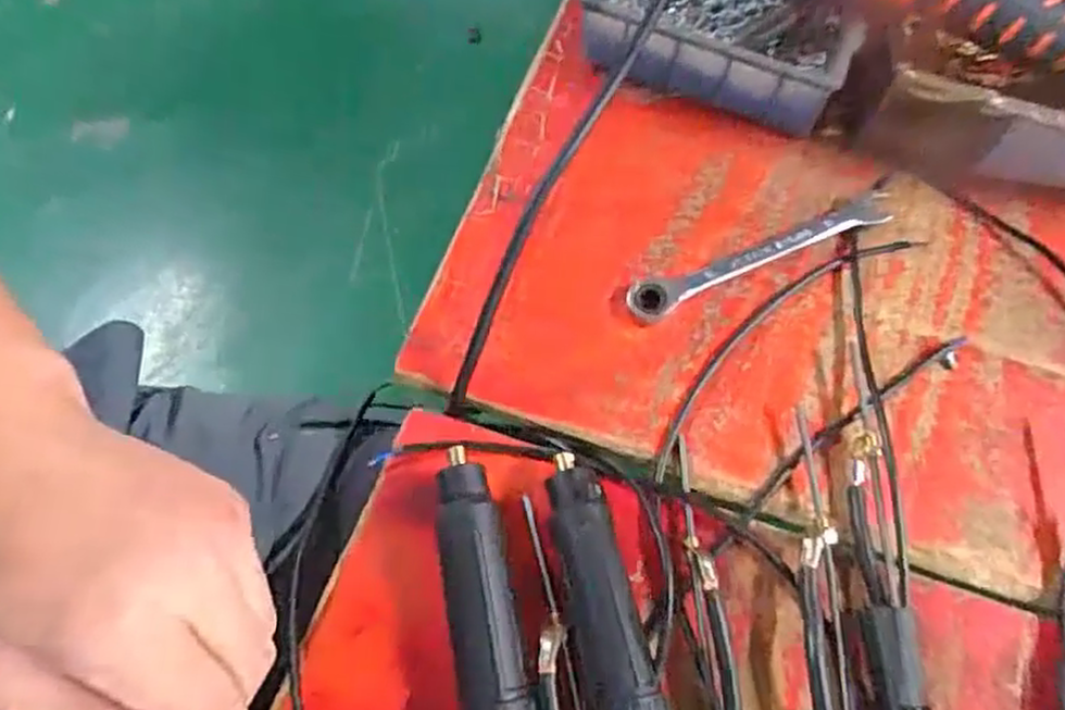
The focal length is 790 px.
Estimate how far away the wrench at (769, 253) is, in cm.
41.0
